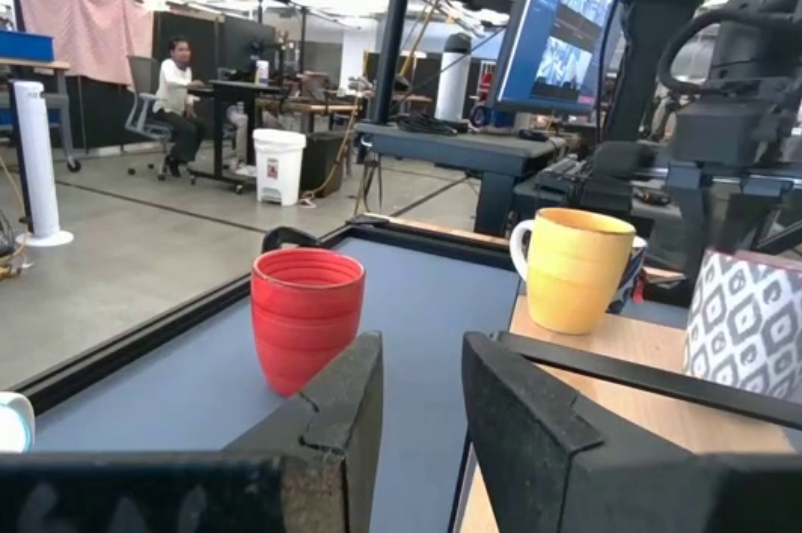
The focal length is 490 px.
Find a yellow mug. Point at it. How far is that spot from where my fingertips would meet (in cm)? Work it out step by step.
Where the fingertips would meet: pixel (424, 351), depth ≈ 11.0 cm
Yellow mug: pixel (581, 240), depth ≈ 41.5 cm
Forward = object depth - fingertip depth = 41.5 - 11.0 = 30.5 cm
Right of the fingertips ≈ 16.2 cm
Down from the fingertips ≈ -4.1 cm
Distance = √(forward² + right² + down²) = √(30.5² + 16.2² + (-4.1)²) = 34.8 cm
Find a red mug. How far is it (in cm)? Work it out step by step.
Pixel: (287, 327)
Opposite edges: (251, 307), (359, 322)
Span in the image = √((359 - 251)² + (322 - 307)²) = 109 px
Actual span ≈ 8.4 cm
Depth = focal length · actual span / span in the image = 490 · 8.4 / 109 = 37.8 cm
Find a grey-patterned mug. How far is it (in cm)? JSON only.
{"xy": [769, 298], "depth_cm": 31.6}
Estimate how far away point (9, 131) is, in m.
3.500
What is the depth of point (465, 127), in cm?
127.2
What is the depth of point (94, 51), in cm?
390.5
